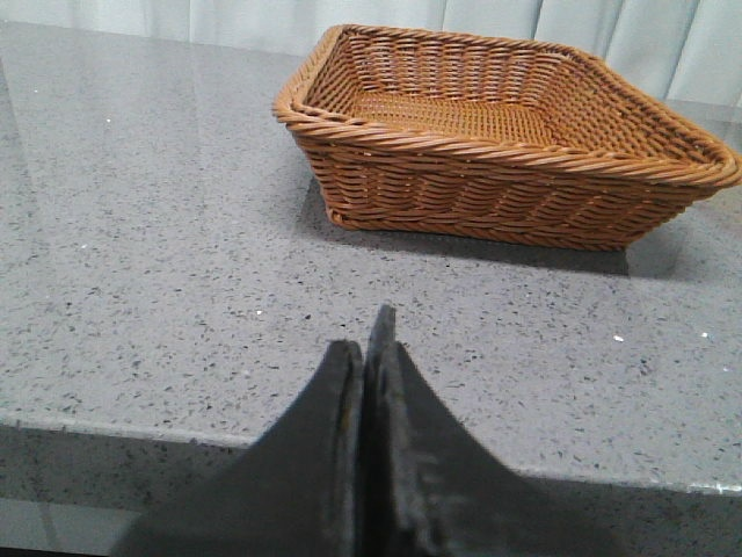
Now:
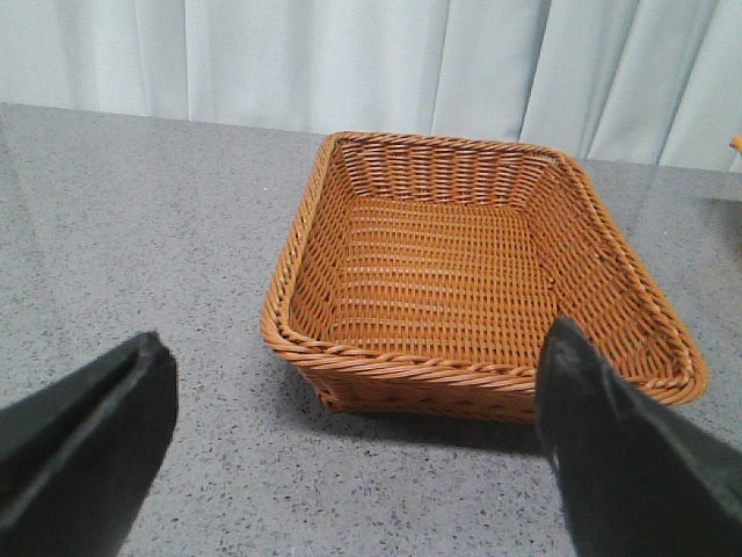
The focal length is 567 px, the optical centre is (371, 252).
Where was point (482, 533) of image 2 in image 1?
[511, 317]
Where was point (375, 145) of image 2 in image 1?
[383, 39]
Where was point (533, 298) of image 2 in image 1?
hidden
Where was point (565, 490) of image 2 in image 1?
on the gripper
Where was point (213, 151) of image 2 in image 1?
[215, 62]
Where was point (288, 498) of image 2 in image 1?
[301, 282]
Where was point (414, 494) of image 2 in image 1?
[436, 288]
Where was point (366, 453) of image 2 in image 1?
[383, 258]
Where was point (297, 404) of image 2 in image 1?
[308, 222]
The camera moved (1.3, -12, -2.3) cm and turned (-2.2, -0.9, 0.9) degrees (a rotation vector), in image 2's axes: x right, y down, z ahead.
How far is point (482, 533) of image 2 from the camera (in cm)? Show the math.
In image 1: (511, 317)
Lens distortion: small
Corrected for the turn = (511, 317) rotated by (2.2, 0.9, -0.9) degrees = (521, 293)
Parallax in y = 293 − 533 = -240 px
Pixels from centre = 293 − 252 = 41 px
Depth = (focal length × move down − pixels from centre × move ahead) ÷ parallax = (567 × (-12) − 41 × (-2.3)) ÷ (-240) = (-6804 − (-94.3)) ÷ (-240) = -6709.7 ÷ (-240) = 28.0 cm
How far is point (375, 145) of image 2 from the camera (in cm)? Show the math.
In image 1: (383, 39)
Lens distortion: small
Corrected for the turn = (383, 39) rotated by (2.2, 0.9, -0.9) degrees = (389, 13)
Parallax in y = 13 − 145 = -132 px
Pixels from centre = 13 − 252 = -239 px
Depth = (focal length × move down − pixels from centre × move ahead) ÷ parallax = (567 × (-12) − (-239) × (-2.3)) ÷ (-132) = (-6804 − 549.7) ÷ (-132) = -7353.7 ÷ (-132) = 55.7 cm
